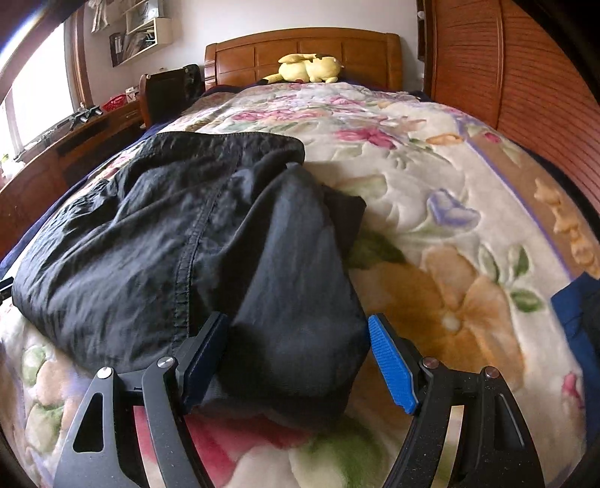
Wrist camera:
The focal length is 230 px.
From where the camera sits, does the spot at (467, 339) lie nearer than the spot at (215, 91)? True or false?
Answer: true
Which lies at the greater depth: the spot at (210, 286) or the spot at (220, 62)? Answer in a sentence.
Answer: Of the spot at (210, 286) and the spot at (220, 62), the camera is farther from the spot at (220, 62).
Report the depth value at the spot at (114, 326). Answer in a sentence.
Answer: The camera sees the spot at (114, 326) at a depth of 11.5 centimetres.
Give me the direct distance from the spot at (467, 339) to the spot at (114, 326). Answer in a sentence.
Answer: The estimated distance from the spot at (114, 326) to the spot at (467, 339) is 25.2 centimetres.
